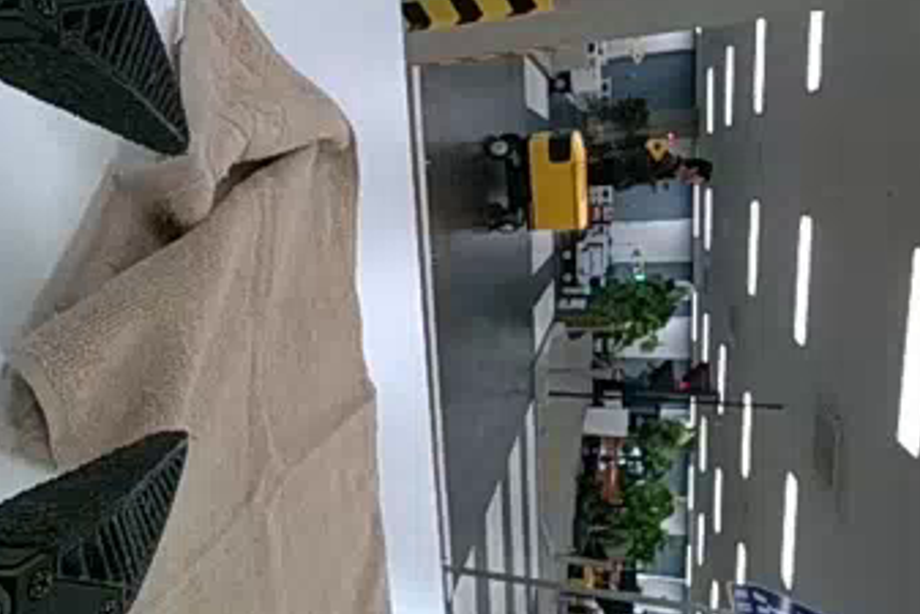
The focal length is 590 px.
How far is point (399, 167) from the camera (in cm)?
62.5
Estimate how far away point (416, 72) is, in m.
3.152
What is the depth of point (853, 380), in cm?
458.6
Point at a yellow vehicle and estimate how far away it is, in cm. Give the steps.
Location: (544, 159)
Edges: (534, 135), (538, 228)
Size in pixels = √((538 − 534)² + (228 − 135)²) = 93 px
Actual size ≈ 70.6 cm
Depth = focal length × actual size ÷ size in pixels = 590 × 70.6 ÷ 93 = 447.9 cm
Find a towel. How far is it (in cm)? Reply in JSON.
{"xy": [195, 337], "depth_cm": 30.1}
